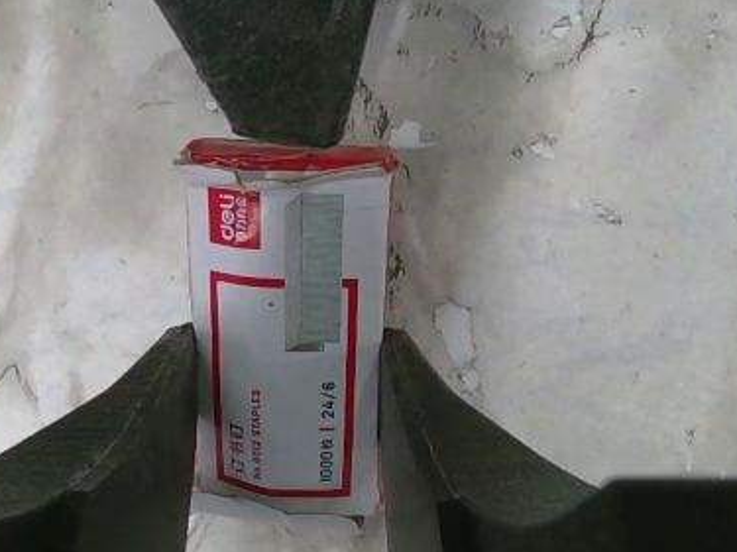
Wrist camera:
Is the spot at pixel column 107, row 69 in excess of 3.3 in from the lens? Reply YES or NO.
YES

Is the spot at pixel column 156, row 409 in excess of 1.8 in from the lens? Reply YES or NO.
YES

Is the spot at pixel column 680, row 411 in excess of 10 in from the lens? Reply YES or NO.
NO

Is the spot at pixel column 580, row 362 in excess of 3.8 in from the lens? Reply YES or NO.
YES

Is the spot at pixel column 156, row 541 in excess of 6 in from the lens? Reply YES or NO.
NO

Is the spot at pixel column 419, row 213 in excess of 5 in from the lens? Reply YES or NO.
YES

